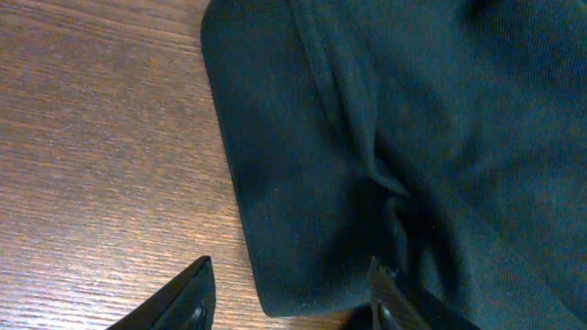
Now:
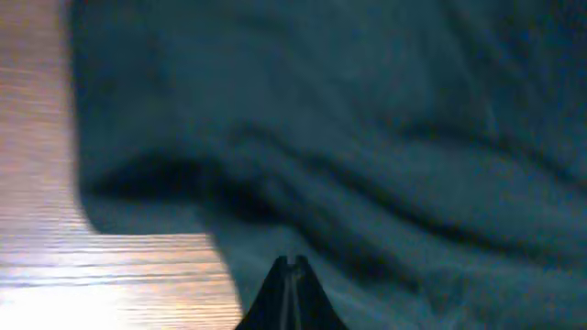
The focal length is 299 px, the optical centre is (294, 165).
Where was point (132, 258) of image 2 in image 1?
out of view
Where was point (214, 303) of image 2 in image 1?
out of view
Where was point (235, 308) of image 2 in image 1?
out of view
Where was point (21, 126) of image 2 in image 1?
[14, 190]
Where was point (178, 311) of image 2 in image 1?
out of view
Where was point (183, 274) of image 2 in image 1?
out of view
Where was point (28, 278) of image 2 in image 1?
out of view
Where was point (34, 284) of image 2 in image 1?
out of view
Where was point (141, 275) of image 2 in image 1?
out of view
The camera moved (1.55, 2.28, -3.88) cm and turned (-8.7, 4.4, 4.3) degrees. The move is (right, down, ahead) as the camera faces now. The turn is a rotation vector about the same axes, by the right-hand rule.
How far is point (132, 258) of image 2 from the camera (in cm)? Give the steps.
In image 1: out of view, so can't triangulate
Estimated depth: about 17.6 cm
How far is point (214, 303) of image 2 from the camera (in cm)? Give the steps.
In image 1: out of view, so can't triangulate
Estimated depth: about 18.7 cm
